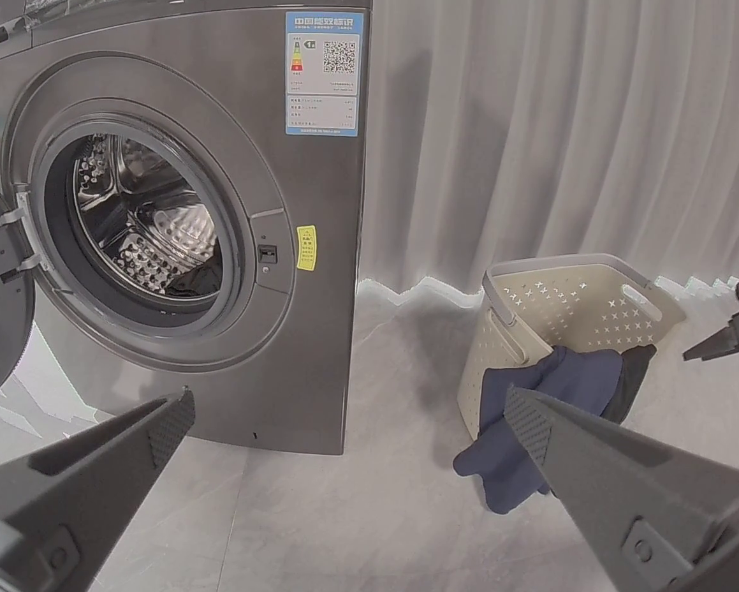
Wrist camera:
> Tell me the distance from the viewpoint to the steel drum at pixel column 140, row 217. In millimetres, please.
649 mm
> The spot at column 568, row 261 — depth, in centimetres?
64.6 cm
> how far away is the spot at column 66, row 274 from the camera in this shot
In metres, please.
0.385 m
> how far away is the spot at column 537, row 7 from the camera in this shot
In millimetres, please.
557 mm
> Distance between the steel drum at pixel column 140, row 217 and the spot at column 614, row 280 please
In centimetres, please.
110.2 cm
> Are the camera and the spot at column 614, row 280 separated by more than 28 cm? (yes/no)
yes
